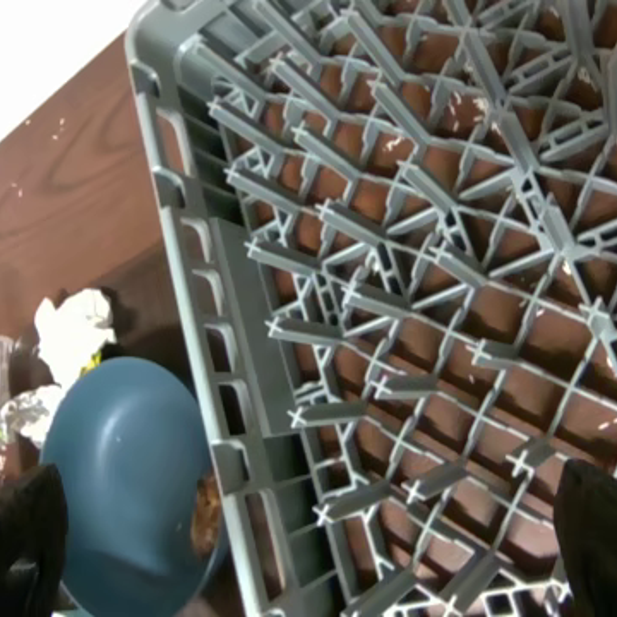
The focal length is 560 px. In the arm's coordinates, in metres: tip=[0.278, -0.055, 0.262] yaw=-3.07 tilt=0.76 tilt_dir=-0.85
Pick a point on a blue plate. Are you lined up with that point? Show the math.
Blue plate: pixel (124, 446)
Going straight down, the gripper lands at: (542, 430)
Gap right in the picture ≈ -0.349 m
Gap up in the picture ≈ -0.029 m
Picture right, in the arm's axes = (cos(yaw), sin(yaw)) = (cos(-3.07), sin(-3.07)) = (-0.997, -0.072)
Picture up, in the arm's axes = (-sin(yaw), cos(yaw)) = (0.072, -0.997)
Move = gap right × picture right + gap up × picture up = -0.349 × (-0.997, -0.072) + (-0.029) × (0.072, -0.997) = (0.346, 0.054) m
Goal = tip + move = (0.278, -0.055) + (0.346, 0.054) = (0.624, -0.001) m
Distance to move = √(0.346² + 0.054²) = 0.350 m
Lined up (within 0.02 m)? 0.350 ≥ 0.02, so no
